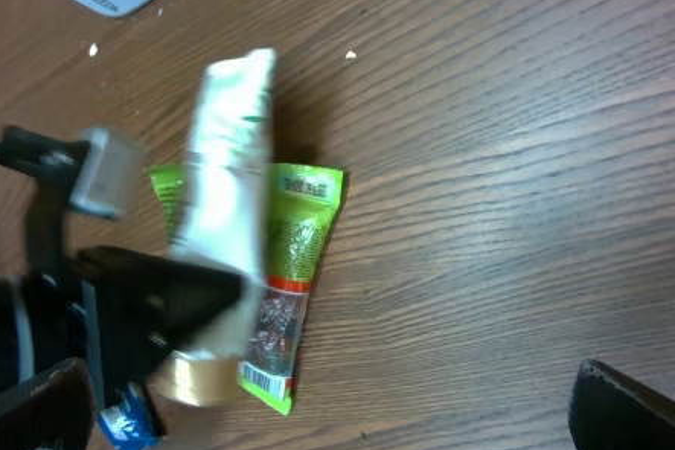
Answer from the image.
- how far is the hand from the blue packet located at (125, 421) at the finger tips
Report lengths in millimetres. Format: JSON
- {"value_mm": 409}
